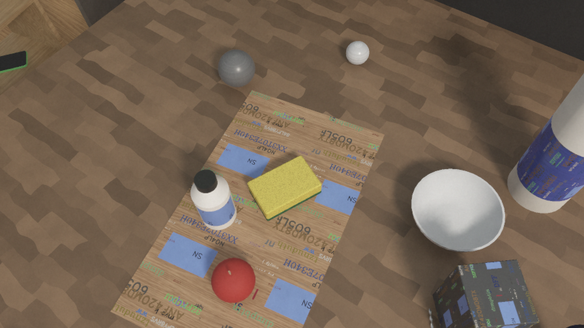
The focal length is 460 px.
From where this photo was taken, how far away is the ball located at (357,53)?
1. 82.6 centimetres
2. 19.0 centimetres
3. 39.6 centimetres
1
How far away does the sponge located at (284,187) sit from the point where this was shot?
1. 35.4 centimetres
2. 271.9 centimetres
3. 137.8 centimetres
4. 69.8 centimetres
4
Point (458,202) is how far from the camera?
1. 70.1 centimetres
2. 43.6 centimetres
1
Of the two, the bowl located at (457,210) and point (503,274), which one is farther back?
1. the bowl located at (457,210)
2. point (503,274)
1
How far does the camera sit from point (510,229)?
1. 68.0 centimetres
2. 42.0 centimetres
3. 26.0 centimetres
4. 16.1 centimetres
1
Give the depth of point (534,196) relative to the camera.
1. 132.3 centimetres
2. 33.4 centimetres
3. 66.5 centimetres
3
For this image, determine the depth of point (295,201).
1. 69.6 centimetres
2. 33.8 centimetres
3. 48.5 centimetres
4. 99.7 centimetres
1
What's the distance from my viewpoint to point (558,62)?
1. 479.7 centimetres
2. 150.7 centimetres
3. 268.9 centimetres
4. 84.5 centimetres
4
